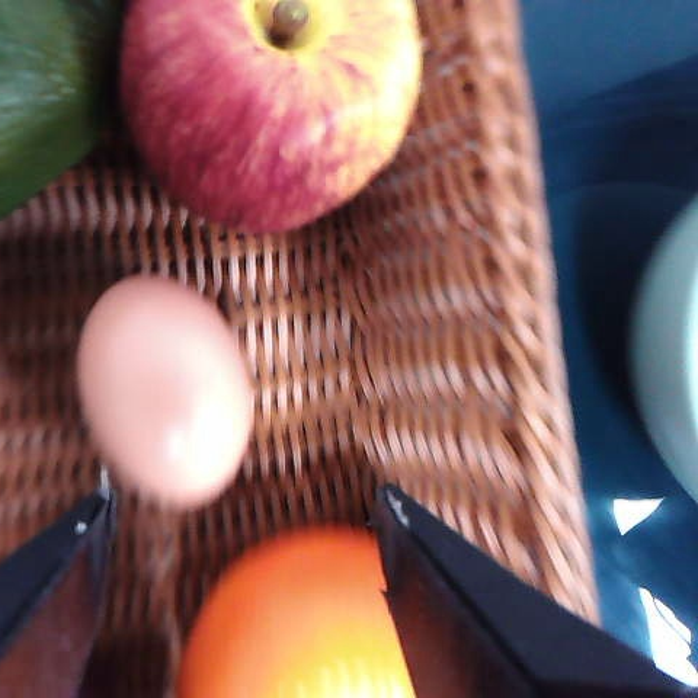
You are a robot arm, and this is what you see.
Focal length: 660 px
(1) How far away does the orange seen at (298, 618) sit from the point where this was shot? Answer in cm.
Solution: 15.0cm
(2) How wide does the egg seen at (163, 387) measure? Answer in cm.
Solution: 4.5cm
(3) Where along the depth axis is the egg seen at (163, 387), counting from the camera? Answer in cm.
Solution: 15.8cm
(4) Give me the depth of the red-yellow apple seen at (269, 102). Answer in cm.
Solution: 13.1cm
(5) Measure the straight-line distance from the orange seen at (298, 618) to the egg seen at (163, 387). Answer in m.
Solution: 0.061m
